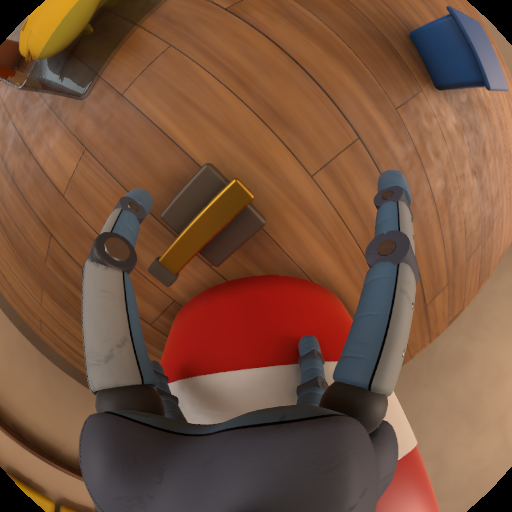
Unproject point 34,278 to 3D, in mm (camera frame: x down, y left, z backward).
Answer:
(53, 525, -259)

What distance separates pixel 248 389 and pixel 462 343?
7.397ft

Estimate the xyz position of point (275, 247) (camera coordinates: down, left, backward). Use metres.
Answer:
(-0.011, -0.026, -0.267)

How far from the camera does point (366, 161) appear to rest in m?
0.219

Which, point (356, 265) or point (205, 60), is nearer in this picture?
point (205, 60)

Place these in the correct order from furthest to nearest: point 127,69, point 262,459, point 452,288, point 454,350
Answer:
1. point 454,350
2. point 452,288
3. point 127,69
4. point 262,459

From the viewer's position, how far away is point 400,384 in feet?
4.213

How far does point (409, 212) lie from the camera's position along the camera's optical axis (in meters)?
0.066

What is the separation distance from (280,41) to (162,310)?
1.429 feet

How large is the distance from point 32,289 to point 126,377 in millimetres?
595

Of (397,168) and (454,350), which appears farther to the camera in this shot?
(454,350)

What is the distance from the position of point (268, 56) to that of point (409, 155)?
24.1 cm

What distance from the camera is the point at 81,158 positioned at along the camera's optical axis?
183mm

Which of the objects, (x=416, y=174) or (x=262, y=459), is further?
(x=416, y=174)

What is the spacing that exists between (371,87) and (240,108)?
0.185 m

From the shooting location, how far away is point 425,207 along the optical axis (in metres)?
0.250

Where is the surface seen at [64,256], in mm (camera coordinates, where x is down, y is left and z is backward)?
(1, 350, -246)

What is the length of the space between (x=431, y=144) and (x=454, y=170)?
0.300 feet

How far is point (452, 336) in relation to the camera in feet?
3.759

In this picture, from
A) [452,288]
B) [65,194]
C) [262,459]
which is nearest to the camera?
[262,459]

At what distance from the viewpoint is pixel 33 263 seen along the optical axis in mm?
243

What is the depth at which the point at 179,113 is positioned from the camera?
0.593 feet

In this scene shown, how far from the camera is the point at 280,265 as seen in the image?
280mm
